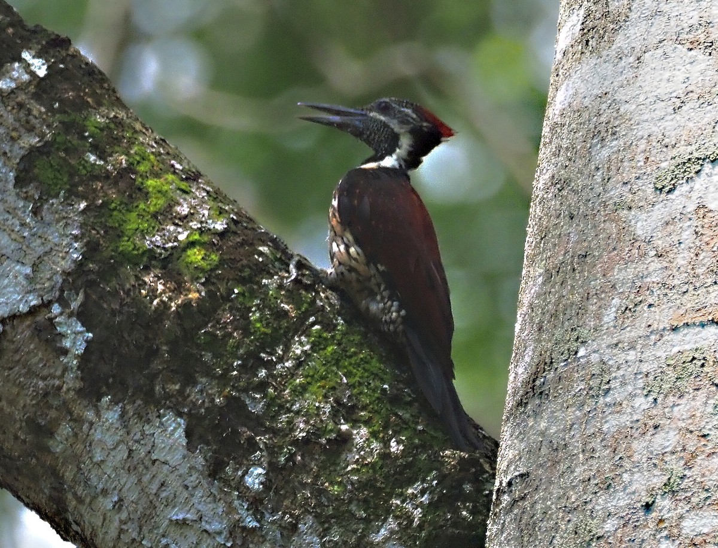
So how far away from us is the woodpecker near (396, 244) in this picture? 755 millimeters
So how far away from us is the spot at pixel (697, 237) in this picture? 474 millimeters
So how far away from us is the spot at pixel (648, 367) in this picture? 469 millimeters
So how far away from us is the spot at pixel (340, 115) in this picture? 904 millimeters
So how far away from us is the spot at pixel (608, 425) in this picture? 470 millimeters
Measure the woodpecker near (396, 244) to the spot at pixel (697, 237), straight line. 300 millimeters
